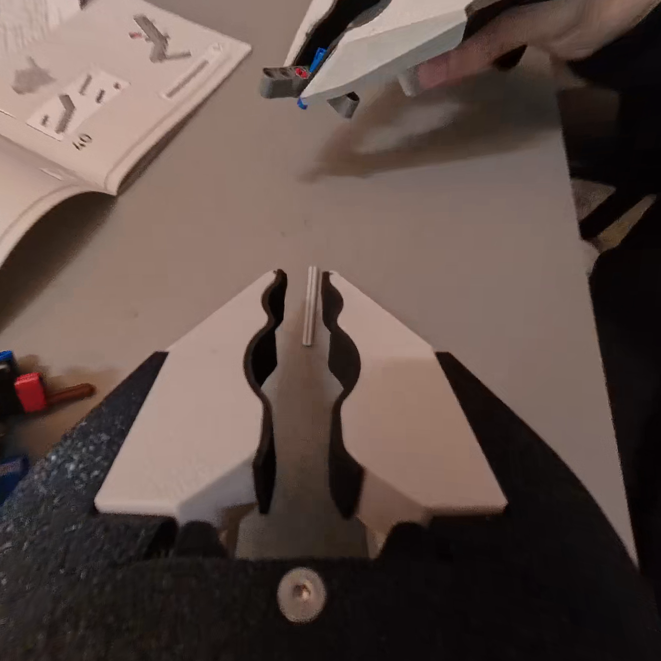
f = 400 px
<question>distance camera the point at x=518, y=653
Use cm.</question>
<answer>I'd say 4.8 centimetres.</answer>
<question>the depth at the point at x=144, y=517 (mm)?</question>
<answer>62 millimetres.</answer>
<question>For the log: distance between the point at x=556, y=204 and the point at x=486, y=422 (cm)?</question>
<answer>The distance is about 19.4 centimetres.</answer>
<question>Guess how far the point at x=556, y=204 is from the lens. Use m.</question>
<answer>It's 0.228 metres away.</answer>
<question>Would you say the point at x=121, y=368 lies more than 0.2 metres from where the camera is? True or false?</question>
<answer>false</answer>
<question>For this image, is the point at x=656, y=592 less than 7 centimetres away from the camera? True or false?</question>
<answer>false</answer>
